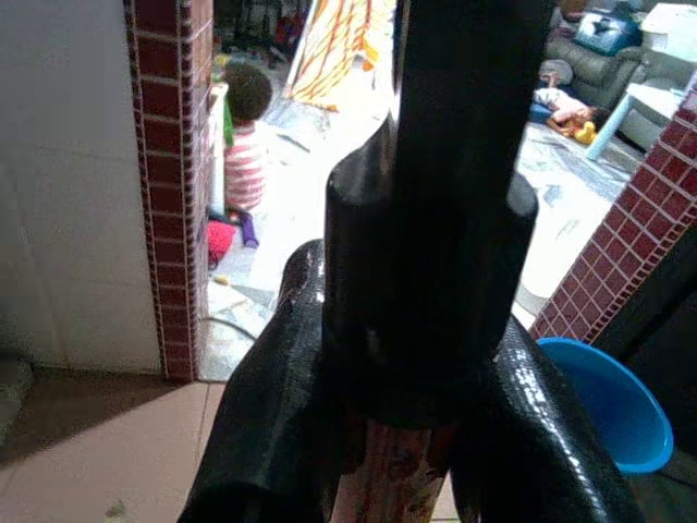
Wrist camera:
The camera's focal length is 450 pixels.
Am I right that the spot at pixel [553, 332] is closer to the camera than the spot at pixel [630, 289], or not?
nope
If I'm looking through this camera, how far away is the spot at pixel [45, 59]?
21.2 inches
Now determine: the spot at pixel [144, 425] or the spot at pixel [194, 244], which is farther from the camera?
the spot at pixel [144, 425]
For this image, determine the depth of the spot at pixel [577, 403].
2.4 inches
